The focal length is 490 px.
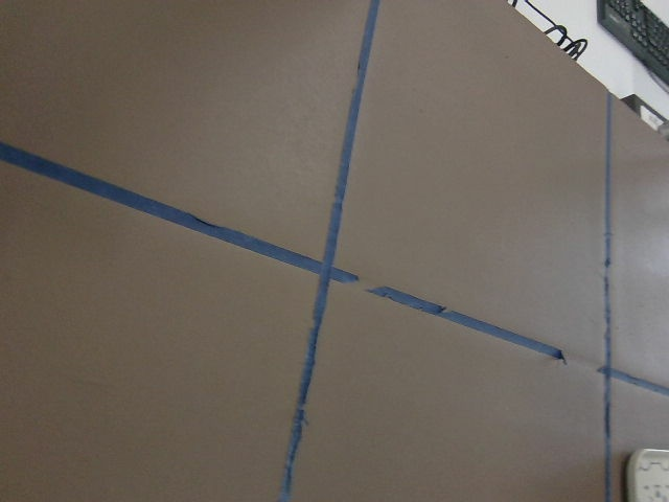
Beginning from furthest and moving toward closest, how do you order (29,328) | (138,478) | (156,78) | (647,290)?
(647,290), (156,78), (138,478), (29,328)

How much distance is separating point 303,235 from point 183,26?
17.2 cm

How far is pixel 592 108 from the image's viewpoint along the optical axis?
0.660 metres

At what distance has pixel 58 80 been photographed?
0.286 metres

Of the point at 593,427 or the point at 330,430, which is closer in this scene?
the point at 330,430

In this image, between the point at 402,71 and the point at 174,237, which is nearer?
the point at 174,237

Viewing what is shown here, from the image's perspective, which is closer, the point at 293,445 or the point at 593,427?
the point at 293,445

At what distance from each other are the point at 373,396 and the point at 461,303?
136mm

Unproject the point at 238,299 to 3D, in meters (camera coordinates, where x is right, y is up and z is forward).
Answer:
(-0.068, -0.032, 0.343)

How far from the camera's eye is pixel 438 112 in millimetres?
508

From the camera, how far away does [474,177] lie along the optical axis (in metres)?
0.517

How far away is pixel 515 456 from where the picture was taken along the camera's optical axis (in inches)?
18.94

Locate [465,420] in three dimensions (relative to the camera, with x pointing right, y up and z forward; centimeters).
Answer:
(12.2, -15.6, 45.5)

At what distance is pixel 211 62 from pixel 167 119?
5.9cm

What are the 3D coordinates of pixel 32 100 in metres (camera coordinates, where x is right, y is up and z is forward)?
(-0.172, 0.087, 0.276)

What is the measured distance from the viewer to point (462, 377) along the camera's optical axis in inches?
18.25

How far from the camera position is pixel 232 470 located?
32.6 centimetres

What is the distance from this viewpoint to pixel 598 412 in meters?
0.562

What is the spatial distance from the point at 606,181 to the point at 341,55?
427mm

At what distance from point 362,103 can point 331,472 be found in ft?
1.029

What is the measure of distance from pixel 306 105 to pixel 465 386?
296mm

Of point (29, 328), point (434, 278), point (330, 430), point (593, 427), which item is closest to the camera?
point (29, 328)

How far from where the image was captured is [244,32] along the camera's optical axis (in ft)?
1.219
